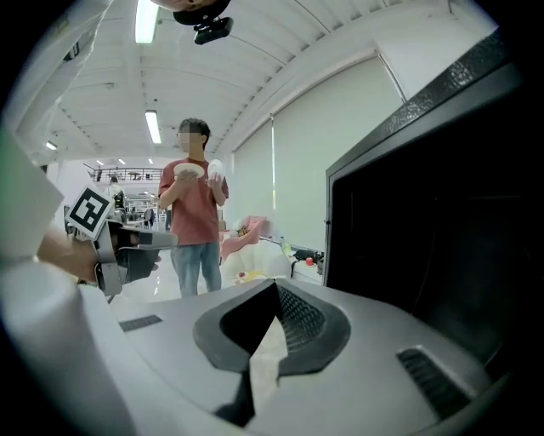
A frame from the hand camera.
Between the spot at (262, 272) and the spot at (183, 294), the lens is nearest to the spot at (183, 294).
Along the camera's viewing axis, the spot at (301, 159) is 1.40 meters out.
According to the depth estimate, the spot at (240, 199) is 2.68 meters from the camera.
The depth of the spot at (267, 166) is 1.91 meters.
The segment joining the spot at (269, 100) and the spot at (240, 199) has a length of 1.89 meters.
